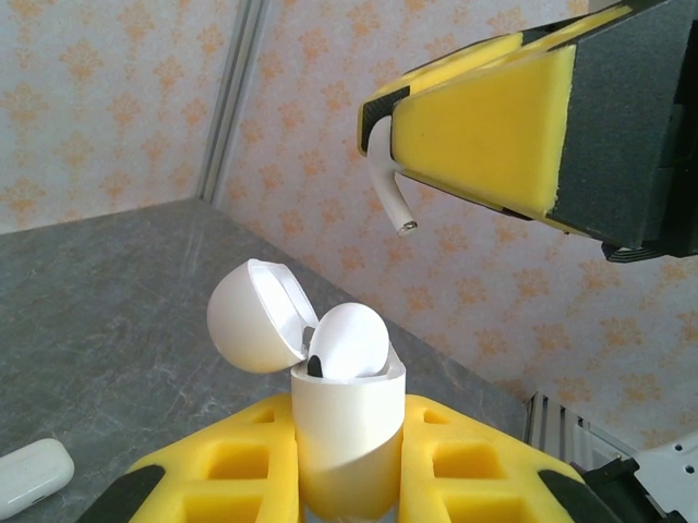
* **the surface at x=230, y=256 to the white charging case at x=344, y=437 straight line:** 66.8 cm
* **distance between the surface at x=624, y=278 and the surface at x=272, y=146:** 62.0 cm
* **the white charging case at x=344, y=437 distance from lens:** 7.0 cm
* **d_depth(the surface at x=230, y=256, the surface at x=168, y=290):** 12.8 cm
